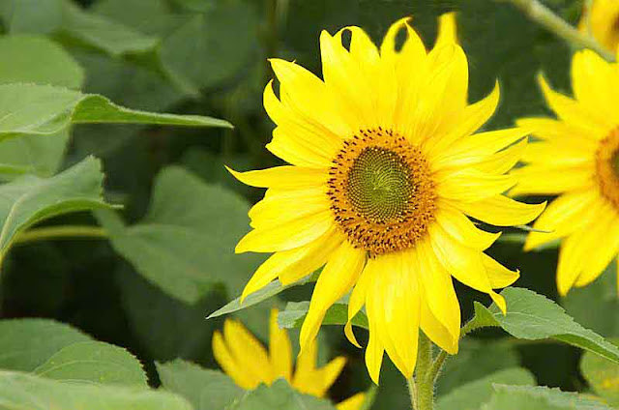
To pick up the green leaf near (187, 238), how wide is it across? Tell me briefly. Close to 89mm.
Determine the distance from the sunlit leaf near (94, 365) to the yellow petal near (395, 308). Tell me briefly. Roughly 158mm.
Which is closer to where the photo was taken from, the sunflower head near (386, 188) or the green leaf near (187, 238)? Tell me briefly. The sunflower head is in front.
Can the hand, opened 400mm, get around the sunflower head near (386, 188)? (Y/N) Y
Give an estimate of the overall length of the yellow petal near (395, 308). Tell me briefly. I'd say 64mm.
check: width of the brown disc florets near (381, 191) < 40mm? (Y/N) N
